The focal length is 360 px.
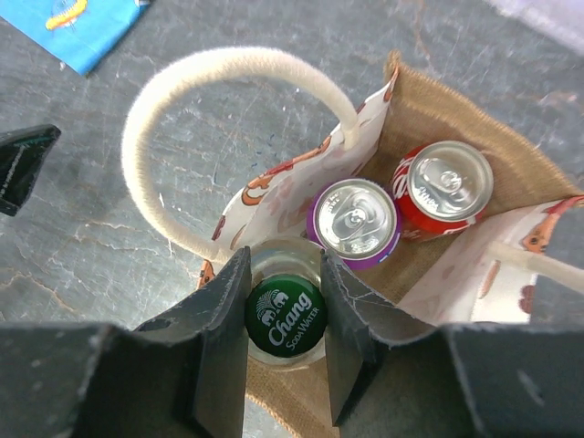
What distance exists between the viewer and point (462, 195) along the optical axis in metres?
0.23

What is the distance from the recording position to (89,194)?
0.38 meters

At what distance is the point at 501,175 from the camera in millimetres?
227

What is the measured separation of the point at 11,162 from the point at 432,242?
37.1cm

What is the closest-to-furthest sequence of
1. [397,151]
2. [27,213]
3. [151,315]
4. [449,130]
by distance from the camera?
[449,130] → [397,151] → [151,315] → [27,213]

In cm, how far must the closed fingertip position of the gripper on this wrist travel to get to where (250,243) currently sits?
9.7

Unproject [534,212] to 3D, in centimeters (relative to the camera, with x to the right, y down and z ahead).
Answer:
(14.0, -0.5, 20.4)

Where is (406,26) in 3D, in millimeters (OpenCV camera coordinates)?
(120, -202, 368)

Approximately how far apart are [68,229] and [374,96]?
0.34 metres

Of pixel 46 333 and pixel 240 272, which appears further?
pixel 240 272

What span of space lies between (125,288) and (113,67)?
0.25 meters

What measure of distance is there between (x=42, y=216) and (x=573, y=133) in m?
0.55

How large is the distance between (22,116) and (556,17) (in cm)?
57.1

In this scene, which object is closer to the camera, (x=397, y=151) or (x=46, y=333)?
(x=46, y=333)

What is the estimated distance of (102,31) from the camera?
15.53 inches

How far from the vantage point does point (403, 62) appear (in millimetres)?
364

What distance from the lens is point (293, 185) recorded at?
0.815 ft

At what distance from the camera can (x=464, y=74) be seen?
0.35m

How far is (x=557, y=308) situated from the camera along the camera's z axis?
0.32 meters

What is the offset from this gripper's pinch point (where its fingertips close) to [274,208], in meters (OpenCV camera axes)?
(-0.011, -0.025, 0.103)

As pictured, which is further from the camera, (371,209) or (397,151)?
(397,151)

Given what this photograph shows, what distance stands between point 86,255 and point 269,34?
306 mm

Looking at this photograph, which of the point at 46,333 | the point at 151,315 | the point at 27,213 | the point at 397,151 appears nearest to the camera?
the point at 46,333

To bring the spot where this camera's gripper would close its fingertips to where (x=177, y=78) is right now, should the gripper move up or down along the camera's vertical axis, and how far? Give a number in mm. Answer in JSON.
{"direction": "up", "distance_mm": 65}

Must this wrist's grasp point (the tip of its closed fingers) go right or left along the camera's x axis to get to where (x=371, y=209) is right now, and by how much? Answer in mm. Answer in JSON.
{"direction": "right", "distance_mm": 54}

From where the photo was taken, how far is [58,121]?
39.6 centimetres

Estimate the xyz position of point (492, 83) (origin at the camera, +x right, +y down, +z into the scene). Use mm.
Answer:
(200, -136, 351)
